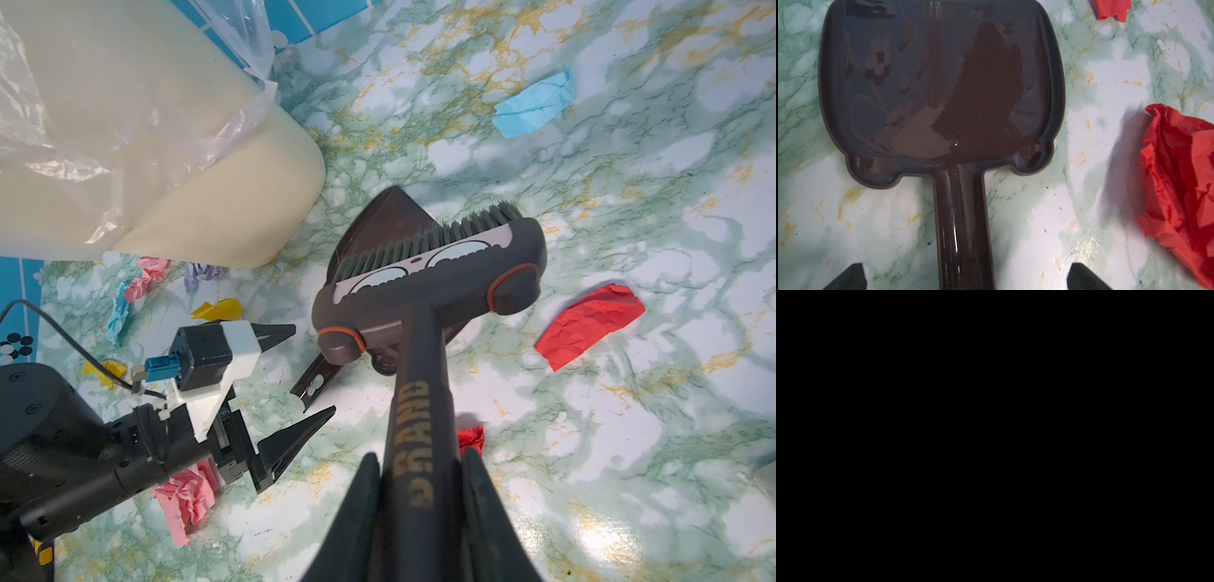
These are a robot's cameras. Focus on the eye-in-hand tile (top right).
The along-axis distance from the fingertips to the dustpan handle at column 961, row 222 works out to 34 mm.
